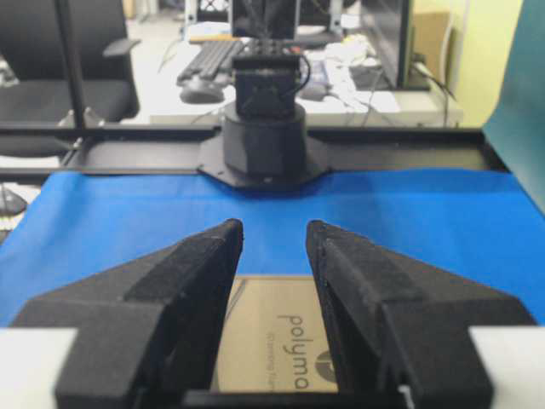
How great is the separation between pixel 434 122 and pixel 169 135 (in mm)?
478

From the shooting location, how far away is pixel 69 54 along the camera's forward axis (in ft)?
1.830

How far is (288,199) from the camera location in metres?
0.435

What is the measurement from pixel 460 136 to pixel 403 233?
19.9 cm

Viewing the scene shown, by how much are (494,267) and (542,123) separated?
154 millimetres

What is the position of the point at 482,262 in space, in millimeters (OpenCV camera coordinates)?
(143, 33, 368)

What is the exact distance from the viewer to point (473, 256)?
37.3cm

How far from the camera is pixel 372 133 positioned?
54.1cm

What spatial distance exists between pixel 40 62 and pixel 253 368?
129.0cm

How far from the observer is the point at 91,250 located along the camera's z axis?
1.227 ft

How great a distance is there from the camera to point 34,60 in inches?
53.38

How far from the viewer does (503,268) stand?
36.2cm

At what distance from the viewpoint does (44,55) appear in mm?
1350

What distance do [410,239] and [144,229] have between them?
0.620 feet

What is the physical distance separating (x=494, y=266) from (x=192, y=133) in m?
0.322

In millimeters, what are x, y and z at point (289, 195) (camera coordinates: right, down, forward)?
(17, -13, 441)

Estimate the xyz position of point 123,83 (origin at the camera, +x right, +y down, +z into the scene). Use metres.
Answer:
(-0.364, -0.323, 1.393)

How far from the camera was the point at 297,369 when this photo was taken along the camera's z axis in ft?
0.924
